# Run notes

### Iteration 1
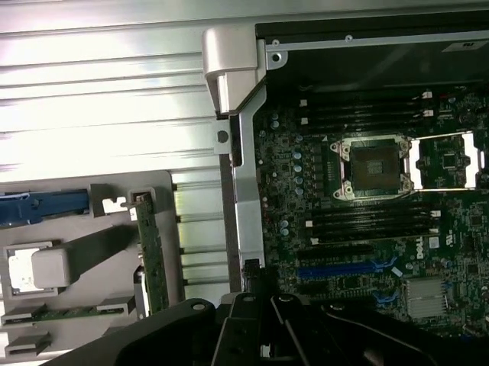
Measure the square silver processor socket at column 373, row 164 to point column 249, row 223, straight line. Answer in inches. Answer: My estimate is 8.5 inches.

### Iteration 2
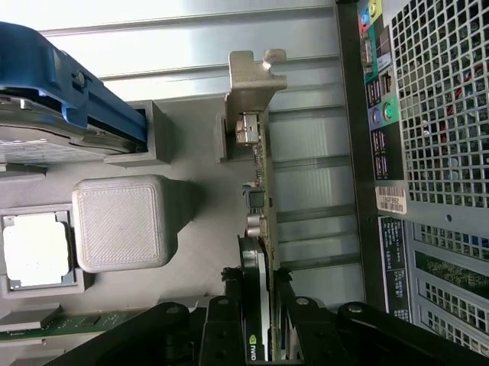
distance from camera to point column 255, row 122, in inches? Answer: It's 5.6 inches away.
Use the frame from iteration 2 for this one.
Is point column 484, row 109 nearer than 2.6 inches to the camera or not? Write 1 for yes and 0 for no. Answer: 0

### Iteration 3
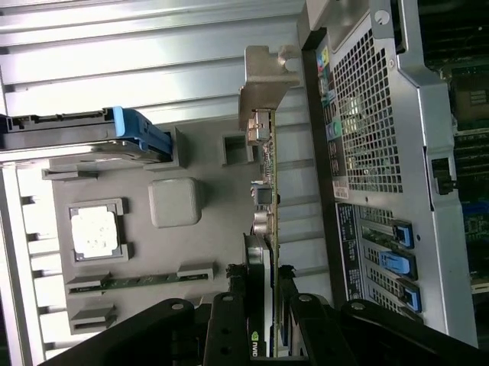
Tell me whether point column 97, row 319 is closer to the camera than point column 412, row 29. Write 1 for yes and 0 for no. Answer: 0
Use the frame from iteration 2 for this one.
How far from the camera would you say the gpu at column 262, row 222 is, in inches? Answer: Maybe 5.9 inches.

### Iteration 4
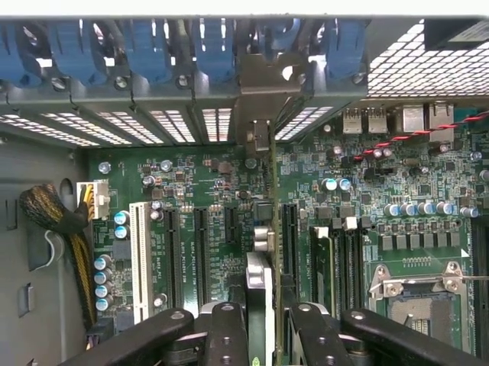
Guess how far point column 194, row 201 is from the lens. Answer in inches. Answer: Approximately 8.2 inches.
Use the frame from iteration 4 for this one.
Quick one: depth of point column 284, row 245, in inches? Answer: Roughly 8.3 inches from the viewpoint.

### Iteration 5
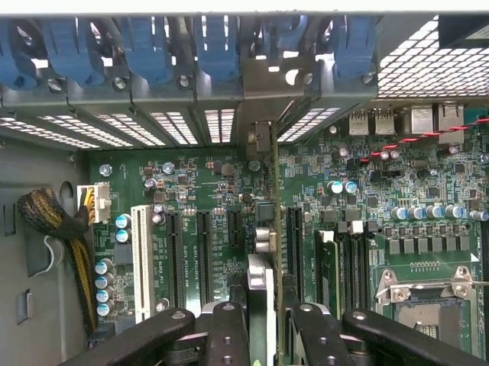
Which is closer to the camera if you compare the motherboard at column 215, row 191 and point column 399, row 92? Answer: I'd say point column 399, row 92.

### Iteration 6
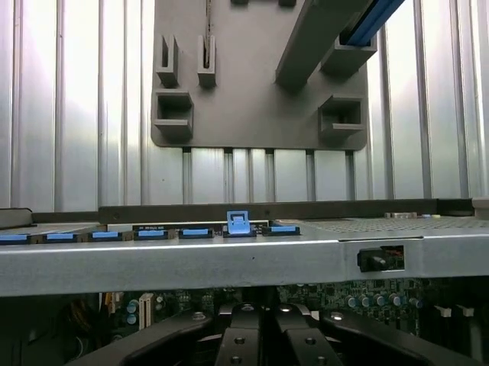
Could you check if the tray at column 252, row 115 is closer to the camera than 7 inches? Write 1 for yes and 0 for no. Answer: 0
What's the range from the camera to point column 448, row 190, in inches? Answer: I'd say 11.8 inches.
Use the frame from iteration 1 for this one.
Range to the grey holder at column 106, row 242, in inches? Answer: The grey holder at column 106, row 242 sits about 12.3 inches away.
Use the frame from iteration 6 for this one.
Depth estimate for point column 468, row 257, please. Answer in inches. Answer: The camera is 4.8 inches from point column 468, row 257.
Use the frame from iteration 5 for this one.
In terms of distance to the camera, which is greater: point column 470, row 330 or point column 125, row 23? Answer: The farther one is point column 470, row 330.
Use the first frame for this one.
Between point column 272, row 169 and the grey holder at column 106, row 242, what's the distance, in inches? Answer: I'd say 7.8 inches.
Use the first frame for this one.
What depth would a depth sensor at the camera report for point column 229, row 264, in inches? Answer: It's about 14.1 inches away.
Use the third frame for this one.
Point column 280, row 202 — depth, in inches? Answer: 12.9 inches.
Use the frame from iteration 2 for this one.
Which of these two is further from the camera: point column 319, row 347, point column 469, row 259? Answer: It's point column 469, row 259.
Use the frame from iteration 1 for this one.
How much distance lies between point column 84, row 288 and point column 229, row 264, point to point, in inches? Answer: Roughly 7.1 inches.
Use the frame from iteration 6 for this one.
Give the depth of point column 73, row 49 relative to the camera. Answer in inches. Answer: 11.4 inches or so.
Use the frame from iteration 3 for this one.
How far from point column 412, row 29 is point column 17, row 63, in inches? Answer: Looks like 14.6 inches.
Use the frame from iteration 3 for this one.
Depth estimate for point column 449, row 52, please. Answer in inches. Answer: About 12.2 inches.
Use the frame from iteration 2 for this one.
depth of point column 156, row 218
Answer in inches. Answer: Point column 156, row 218 sits about 3.5 inches away.
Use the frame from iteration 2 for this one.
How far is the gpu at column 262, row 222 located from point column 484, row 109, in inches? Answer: Around 4.2 inches, point to point.
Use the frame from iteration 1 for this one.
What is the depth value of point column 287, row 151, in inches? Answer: Maybe 13.8 inches.
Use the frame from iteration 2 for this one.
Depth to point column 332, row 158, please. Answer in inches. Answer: It's 9.4 inches away.
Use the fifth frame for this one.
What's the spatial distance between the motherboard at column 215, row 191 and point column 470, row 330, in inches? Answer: About 8.3 inches, straight-line.
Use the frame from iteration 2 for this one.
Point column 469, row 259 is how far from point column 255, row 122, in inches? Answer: Around 5.3 inches.
